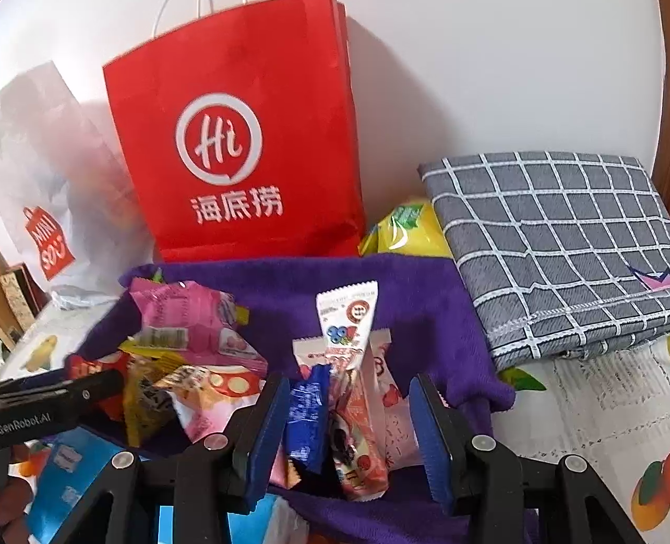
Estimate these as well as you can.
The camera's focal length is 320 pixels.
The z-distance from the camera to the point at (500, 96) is 11.6 inches.
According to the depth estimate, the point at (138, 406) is 6.6 inches from the camera.
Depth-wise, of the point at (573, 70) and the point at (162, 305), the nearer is the point at (162, 305).
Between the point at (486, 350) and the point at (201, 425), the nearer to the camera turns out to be the point at (201, 425).
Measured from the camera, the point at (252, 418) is 3.4 inches away.
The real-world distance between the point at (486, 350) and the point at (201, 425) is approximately 6.9 inches.
